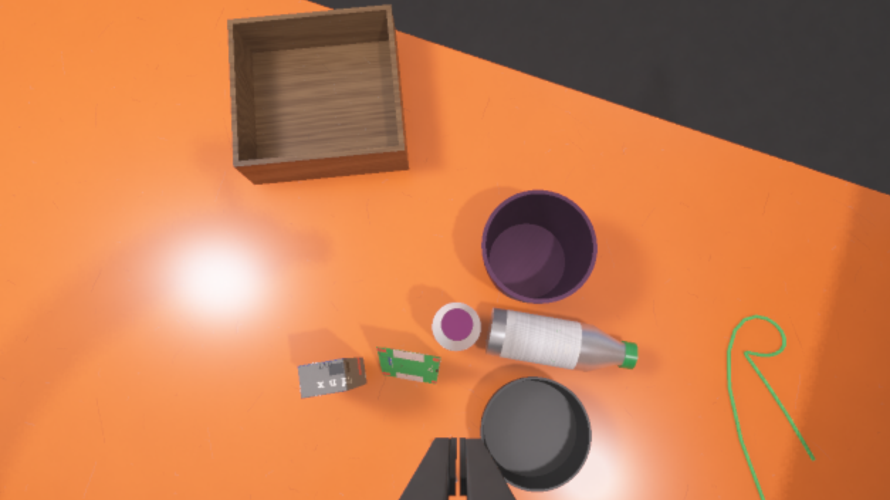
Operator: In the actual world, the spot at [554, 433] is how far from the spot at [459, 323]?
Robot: 8 inches.
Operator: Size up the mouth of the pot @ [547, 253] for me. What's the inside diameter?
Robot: 4 inches.
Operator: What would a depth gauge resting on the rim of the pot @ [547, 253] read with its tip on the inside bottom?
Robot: 3 inches.
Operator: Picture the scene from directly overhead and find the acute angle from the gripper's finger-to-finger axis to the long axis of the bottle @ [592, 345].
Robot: 10°.
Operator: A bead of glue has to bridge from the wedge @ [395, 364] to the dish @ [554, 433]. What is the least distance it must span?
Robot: 2 inches.
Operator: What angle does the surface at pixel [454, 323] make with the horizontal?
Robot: 0°.
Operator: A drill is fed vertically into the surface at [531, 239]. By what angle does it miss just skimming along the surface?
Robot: 90°.
